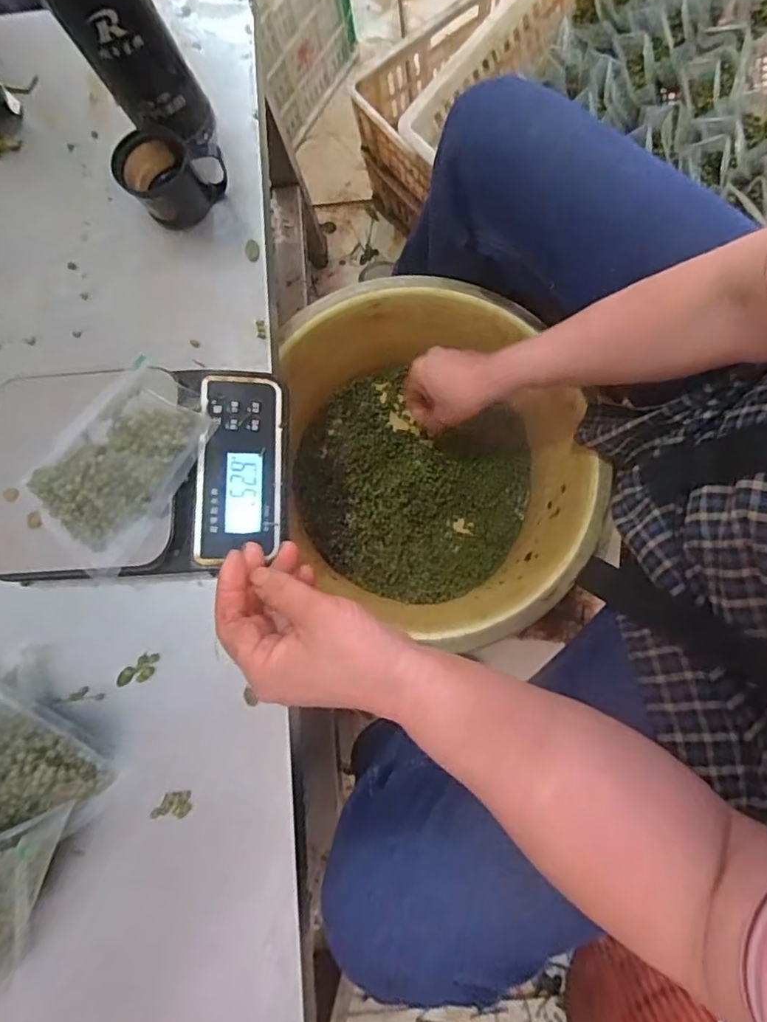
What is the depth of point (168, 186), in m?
0.468
